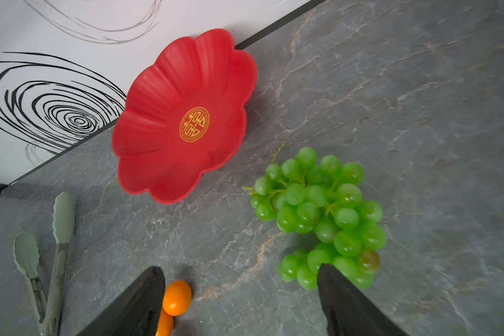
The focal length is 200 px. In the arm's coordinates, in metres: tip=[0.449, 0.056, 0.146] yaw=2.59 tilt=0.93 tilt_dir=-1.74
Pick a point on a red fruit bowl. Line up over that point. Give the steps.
Red fruit bowl: at (160, 134)
Going straight down, the gripper lands at: (288, 259)
Gap right in the picture ≈ -0.211 m
Gap up in the picture ≈ 0.184 m
Picture right, in the arm's axes = (cos(yaw), sin(yaw)) = (cos(2.59), sin(2.59)) = (-0.852, 0.524)
Picture up, in the arm's axes = (-sin(yaw), cos(yaw)) = (-0.524, -0.852)
Move = gap right × picture right + gap up × picture up = -0.211 × (-0.852, 0.524) + 0.184 × (-0.524, -0.852) = (0.083, -0.267) m
Target = tip + move = (0.449, 0.056) + (0.083, -0.267) = (0.532, -0.211) m
Length of the move = √(0.083² + (-0.267)²) = 0.280 m
Lined up already (within 0.02 m)? 0.280 ≥ 0.02, so no
